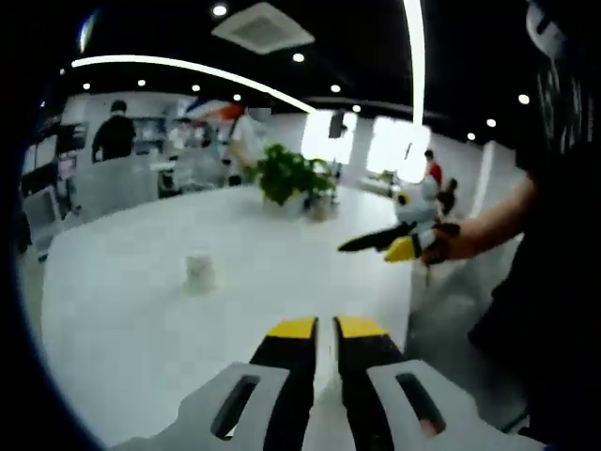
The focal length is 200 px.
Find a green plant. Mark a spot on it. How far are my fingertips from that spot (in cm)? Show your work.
Where the fingertips would meet: pixel (318, 308), depth ≈ 12.4 cm
Green plant: pixel (285, 171), depth ≈ 75.0 cm
Ahead = object depth − fingertip depth = 75.0 − 12.4 = 62.6 cm
Right of the fingertips ≈ -14.2 cm
Down from the fingertips ≈ -28.5 cm
Straight-line distance = √(ahead² + right² + down²) = √(62.6² + (-14.2)² + (-28.5)²) = 70.2 cm
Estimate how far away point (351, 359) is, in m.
0.07
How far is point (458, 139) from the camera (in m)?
3.85
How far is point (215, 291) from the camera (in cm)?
36.6
